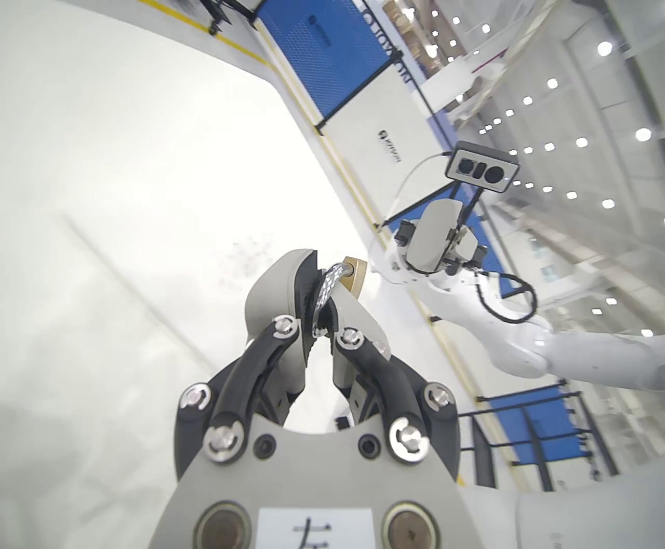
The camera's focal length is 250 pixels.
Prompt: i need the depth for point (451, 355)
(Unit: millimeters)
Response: That's 3557 mm.

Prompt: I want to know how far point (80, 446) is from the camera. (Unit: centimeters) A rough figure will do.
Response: About 14 cm from the camera.

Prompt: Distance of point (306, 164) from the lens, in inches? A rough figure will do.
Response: It's roughly 23 in from the lens.

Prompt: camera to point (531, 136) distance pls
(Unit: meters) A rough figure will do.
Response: Maybe 4.45 m.

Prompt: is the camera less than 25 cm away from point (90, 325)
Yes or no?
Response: Yes

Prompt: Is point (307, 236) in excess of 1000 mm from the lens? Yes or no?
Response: No

